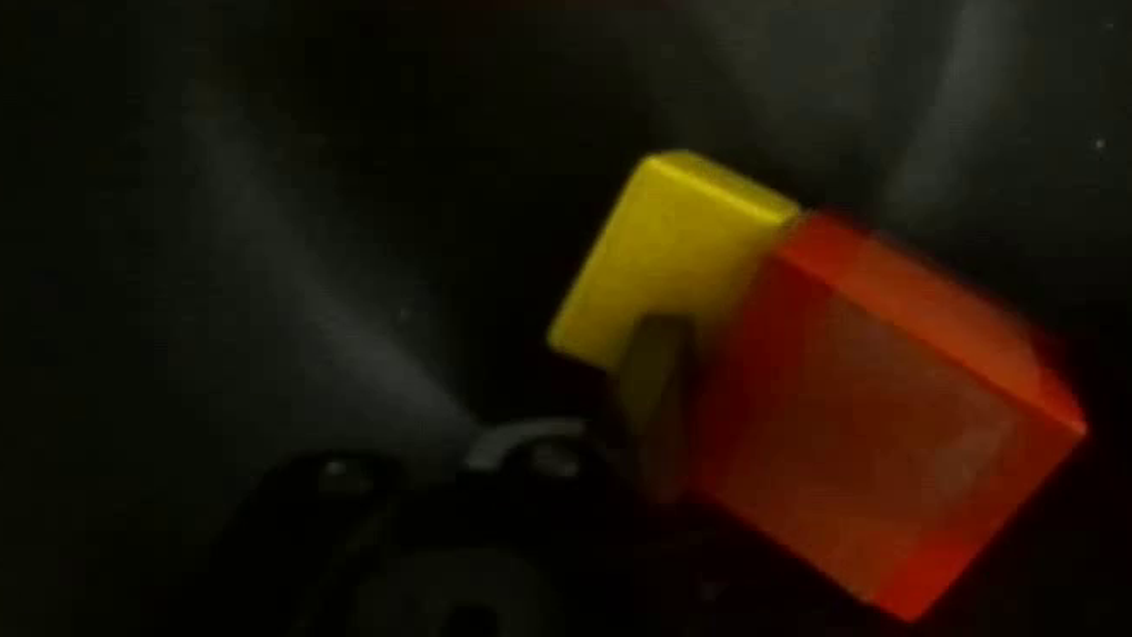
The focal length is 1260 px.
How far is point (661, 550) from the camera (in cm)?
10.0
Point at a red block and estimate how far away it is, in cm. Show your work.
Position in the image: (886, 413)
Endpoints: (732, 323), (1016, 509)
Span in pixels = sqrt((1016 - 732)^2 + (509 - 323)^2) = 339 px
Actual span ≈ 4.0 cm
Distance = focal length * actual span / span in pixels = 1260 * 4.0 / 339 = 14.9 cm
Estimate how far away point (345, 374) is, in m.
0.163
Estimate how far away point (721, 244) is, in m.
0.162
